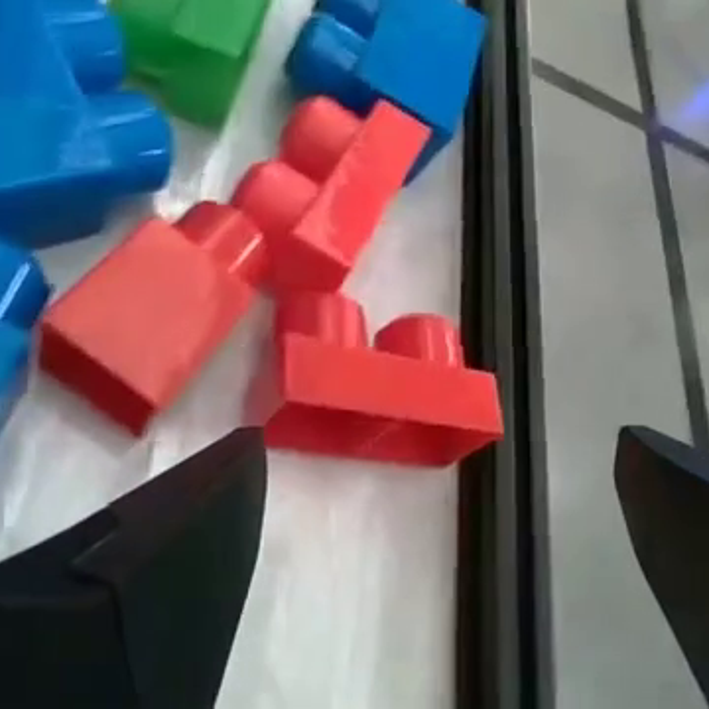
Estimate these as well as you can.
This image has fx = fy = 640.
Width of the red block located at column 134, row 327 greater than 1 centimetre? True or false?
true

What length does the red block located at column 134, row 327 have in cm?
6.2 centimetres

I need the actual distance from the blue block located at column 34, row 144 to the red block located at column 134, row 327, not the on-screen one. Use cm.
5.1 centimetres

